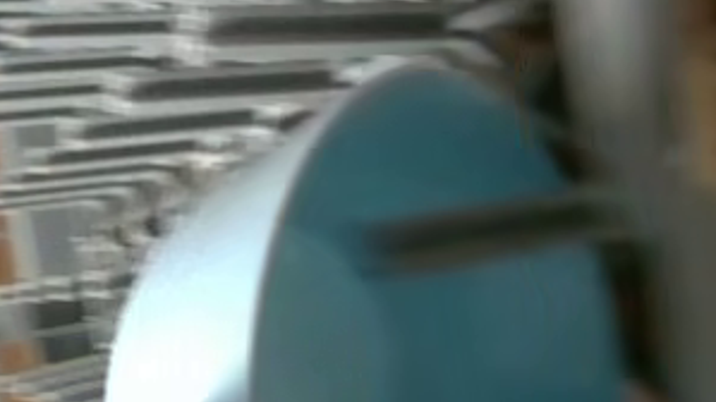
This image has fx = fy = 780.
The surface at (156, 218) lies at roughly 413 mm from the camera.
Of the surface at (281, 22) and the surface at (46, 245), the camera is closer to the surface at (281, 22).
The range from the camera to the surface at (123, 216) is 440 mm.
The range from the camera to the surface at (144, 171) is 400 mm.
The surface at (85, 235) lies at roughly 501 mm from the camera.
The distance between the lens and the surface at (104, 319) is 488 mm.
